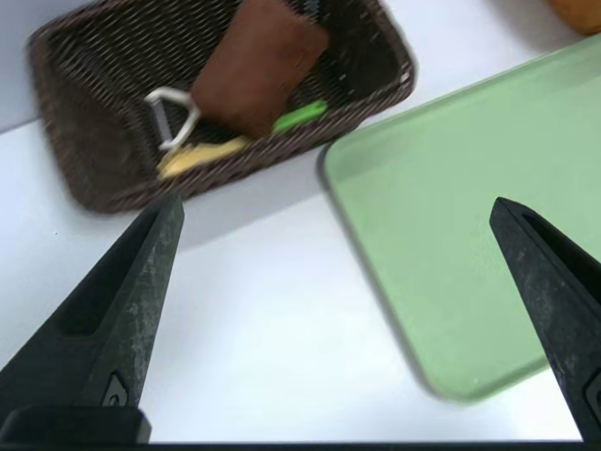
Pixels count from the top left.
Set the gripper width for the brown knobbly cloth at x=271, y=46: how wide is it in centimetres? Roughly is fine. Answer in a sentence.

I'd estimate 8cm.

I'm curious how long the brown knobbly cloth at x=271, y=46 is. (Unit: centimetres) Roughly is fine. Tell me briefly.

12cm, roughly.

Tell me the distance from the viewpoint to the brown knobbly cloth at x=271, y=46. (Unit: centimetres) Roughly is fine. Answer in a sentence.

It's roughly 37cm from the lens.

